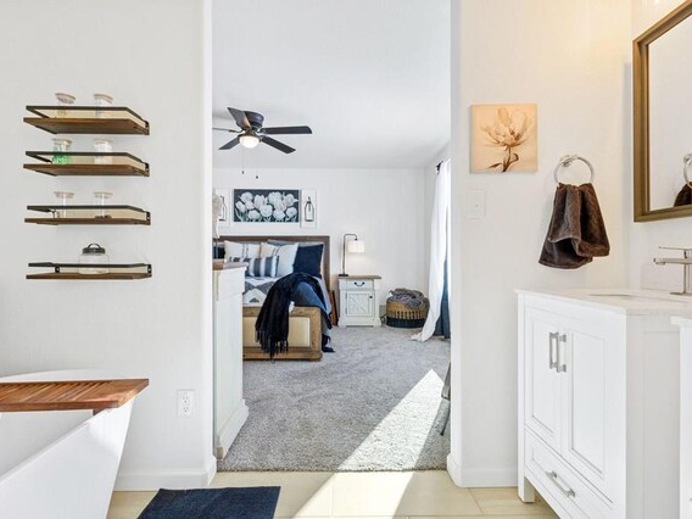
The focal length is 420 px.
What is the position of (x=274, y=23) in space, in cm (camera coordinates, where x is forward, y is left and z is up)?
(268, 45, 149)

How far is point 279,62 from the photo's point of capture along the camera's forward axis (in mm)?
3203

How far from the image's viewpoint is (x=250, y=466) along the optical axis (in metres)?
2.11

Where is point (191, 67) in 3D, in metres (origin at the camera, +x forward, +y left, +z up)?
(1.90, 0.69, 0.86)

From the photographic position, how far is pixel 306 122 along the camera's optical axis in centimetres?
464

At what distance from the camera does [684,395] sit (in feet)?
3.28

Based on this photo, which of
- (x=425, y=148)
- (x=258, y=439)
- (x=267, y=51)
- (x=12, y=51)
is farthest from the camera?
(x=425, y=148)

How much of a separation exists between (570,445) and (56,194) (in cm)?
223

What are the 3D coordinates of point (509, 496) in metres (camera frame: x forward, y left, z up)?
(1.86, -0.72, -1.04)

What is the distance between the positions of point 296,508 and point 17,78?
2232mm

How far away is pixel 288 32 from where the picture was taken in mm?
2778

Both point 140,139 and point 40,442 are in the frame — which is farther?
point 140,139

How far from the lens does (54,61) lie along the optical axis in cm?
190

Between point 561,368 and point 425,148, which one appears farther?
point 425,148

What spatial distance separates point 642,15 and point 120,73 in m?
2.32

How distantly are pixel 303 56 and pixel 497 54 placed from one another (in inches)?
64.0

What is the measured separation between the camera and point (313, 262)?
637 centimetres

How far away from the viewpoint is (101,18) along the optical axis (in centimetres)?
189

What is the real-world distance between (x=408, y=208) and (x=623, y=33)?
16.3 feet

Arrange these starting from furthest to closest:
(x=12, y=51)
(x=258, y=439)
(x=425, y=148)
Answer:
(x=425, y=148) → (x=258, y=439) → (x=12, y=51)

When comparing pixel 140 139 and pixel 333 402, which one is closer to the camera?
pixel 140 139

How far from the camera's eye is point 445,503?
1.81 metres

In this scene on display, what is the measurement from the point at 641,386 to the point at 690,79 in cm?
118
